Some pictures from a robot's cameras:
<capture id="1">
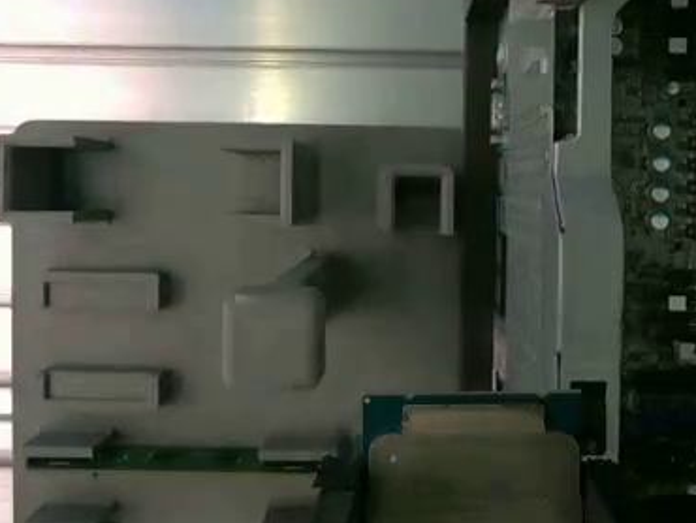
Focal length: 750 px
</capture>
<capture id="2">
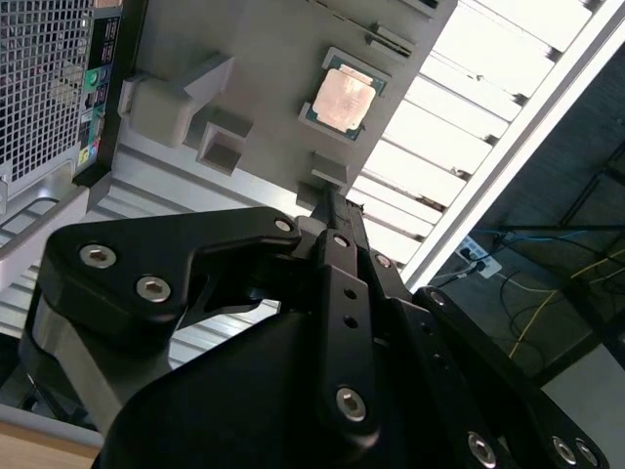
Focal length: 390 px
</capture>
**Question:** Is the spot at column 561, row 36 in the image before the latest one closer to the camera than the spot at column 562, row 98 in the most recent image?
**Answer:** Yes.

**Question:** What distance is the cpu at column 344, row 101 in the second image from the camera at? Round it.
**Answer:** 12 inches.

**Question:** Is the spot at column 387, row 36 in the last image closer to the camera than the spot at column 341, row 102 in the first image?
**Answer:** Yes.

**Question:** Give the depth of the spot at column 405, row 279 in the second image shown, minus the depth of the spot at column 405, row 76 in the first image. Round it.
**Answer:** 3 inches.

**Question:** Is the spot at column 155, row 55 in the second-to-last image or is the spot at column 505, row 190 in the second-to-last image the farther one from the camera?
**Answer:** The spot at column 155, row 55 in the second-to-last image.

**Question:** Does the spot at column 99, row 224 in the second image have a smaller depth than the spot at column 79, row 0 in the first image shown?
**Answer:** Yes.

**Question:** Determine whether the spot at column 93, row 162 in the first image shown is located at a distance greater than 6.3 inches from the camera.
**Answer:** Yes.

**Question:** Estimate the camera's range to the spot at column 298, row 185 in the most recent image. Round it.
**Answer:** 15 inches.

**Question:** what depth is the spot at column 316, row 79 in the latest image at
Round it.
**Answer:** 13 inches.

